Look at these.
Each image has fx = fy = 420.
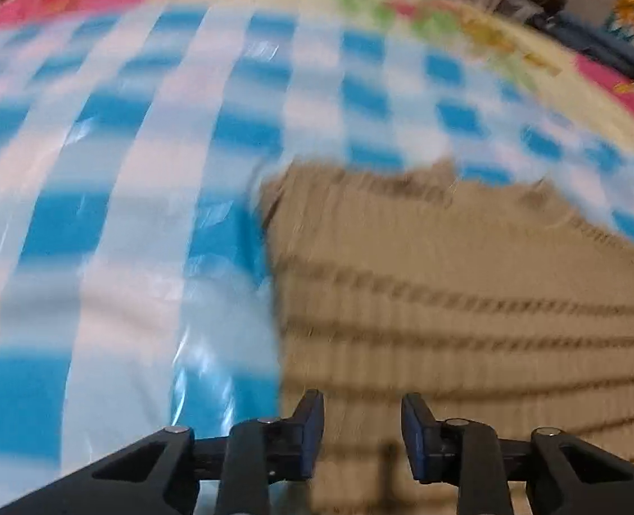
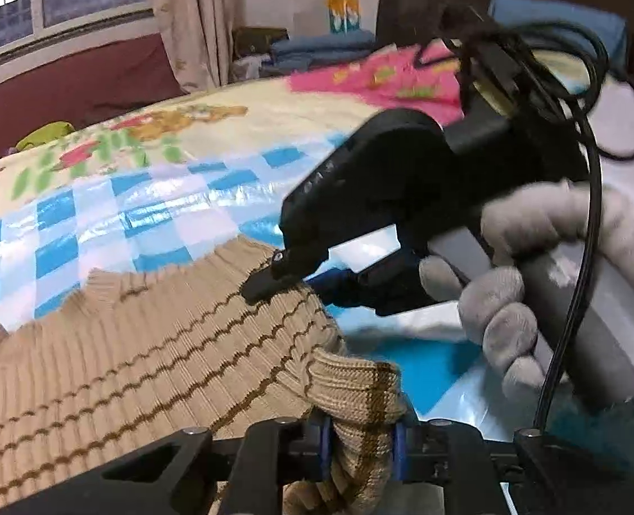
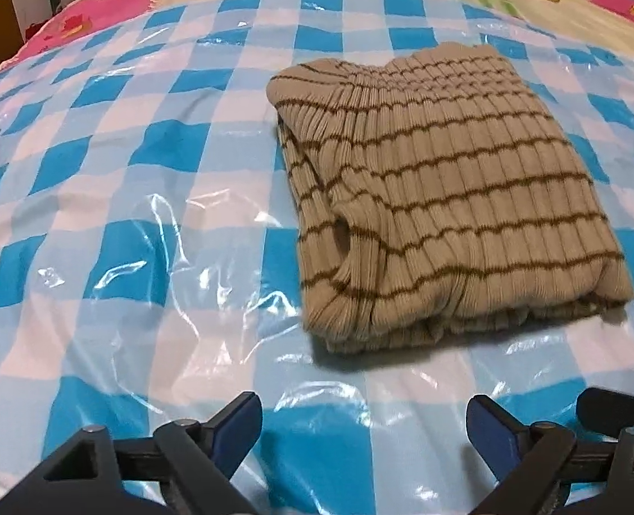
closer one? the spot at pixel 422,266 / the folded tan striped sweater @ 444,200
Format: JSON {"estimate": "spot at pixel 422,266"}
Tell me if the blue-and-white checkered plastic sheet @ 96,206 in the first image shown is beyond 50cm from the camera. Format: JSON {"estimate": false}
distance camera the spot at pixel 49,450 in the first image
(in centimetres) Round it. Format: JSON {"estimate_cm": 14}
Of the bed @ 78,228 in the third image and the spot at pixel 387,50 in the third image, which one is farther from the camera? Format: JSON {"estimate": "spot at pixel 387,50 in the third image"}
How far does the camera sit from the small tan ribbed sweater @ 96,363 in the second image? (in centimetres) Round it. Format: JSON {"estimate_cm": 24}
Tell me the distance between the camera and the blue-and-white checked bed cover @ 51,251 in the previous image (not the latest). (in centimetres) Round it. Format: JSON {"estimate_cm": 41}
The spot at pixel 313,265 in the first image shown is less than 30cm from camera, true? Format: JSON {"estimate": true}
